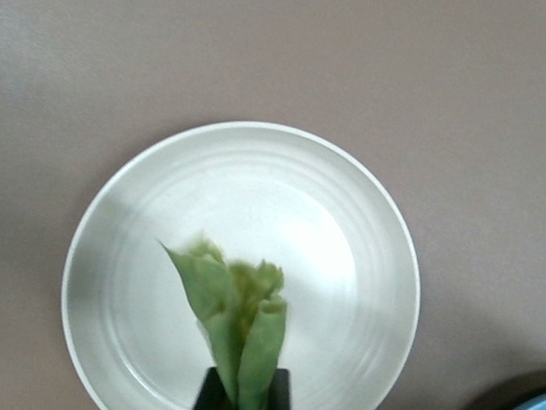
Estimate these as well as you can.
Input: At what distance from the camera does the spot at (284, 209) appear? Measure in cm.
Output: 26.5 cm
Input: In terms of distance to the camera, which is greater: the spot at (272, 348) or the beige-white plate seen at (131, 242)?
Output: The beige-white plate seen at (131, 242)
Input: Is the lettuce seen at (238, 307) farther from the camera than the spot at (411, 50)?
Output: No
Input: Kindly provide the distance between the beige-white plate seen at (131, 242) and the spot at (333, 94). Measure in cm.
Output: 14.3 cm
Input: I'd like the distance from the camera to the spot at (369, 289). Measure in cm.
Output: 27.0 cm
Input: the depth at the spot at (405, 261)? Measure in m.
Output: 0.261 m
